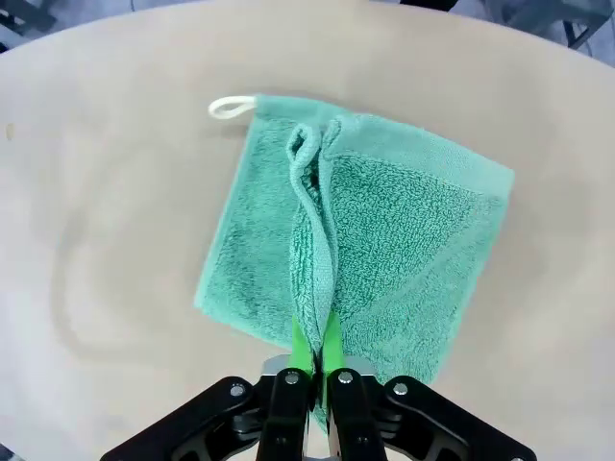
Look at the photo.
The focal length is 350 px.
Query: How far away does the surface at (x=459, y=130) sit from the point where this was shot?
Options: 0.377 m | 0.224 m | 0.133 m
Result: 0.224 m
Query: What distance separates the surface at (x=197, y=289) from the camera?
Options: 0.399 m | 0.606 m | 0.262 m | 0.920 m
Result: 0.262 m
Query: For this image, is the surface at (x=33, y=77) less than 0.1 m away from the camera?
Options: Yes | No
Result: No
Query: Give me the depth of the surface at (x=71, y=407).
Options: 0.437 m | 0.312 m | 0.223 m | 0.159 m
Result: 0.312 m
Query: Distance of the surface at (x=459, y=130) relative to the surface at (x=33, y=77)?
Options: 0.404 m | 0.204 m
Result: 0.404 m
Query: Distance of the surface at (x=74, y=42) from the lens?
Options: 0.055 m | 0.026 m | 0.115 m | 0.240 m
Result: 0.240 m
